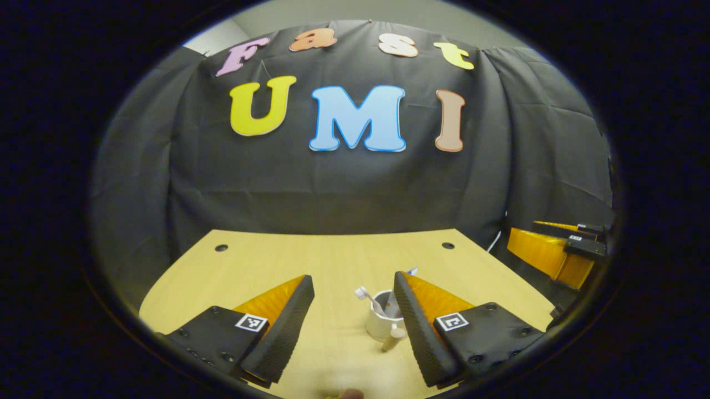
how far away is the desk located at (x=260, y=260) from the camera in this shot
A. 0.51 metres
B. 0.98 metres

A.

What's the camera depth reading for the cup located at (x=381, y=326)?
A. 0.12 metres
B. 0.24 metres

B.

distance from camera to the surface at (x=246, y=276)?
A. 0.42 metres
B. 0.85 metres

A.

Is the distance from the camera to the surface at (x=273, y=149) greater than the distance to the surface at (x=435, y=226)?
A. No
B. Yes

A.

how far away is the cup located at (x=381, y=326) from the desk located at (x=260, y=260)
A. 1.80 metres
B. 1.14 metres
C. 0.72 metres
D. 0.46 metres

D.

Camera distance of the surface at (x=378, y=191)?
A. 1.48 metres
B. 3.14 metres
C. 0.69 metres

C.

